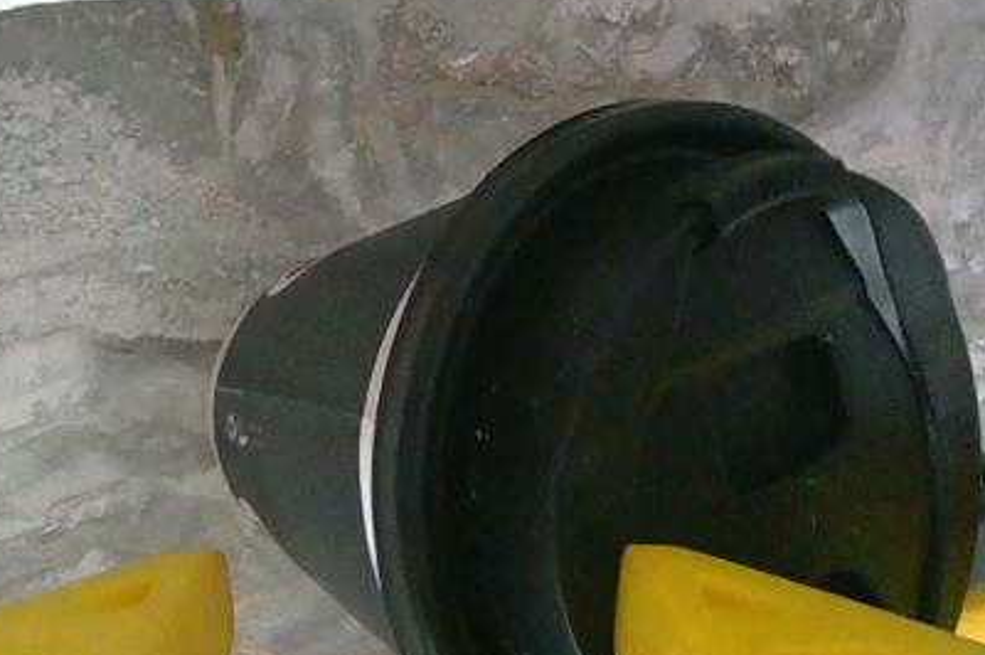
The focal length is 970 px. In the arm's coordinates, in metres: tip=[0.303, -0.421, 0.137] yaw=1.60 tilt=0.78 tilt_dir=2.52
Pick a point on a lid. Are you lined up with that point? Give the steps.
Lid: at (683, 331)
Going straight down, the gripper lands at: (417, 602)
Offset right in the image ≈ 0.024 m
Offset up in the image ≈ 0.026 m
Image right, in the arm's axes = (cos(yaw), sin(yaw)) = (cos(1.60), sin(1.60)) = (-0.029, 1.000)
Image up, in the arm's axes = (-sin(yaw), cos(yaw)) = (-1.000, -0.029)
Move = offset right × image right + offset up × image up = 0.024 × (-0.029, 1.000) + 0.026 × (-1.000, -0.029) = (-0.027, 0.023) m
Goal = tip + move = (0.303, -0.421) + (-0.027, 0.023) = (0.276, -0.398) m
Length of the move = √((-0.027)² + 0.023²) = 0.035 m
Lined up (within 0.02 m)? 0.035 ≥ 0.02, so no
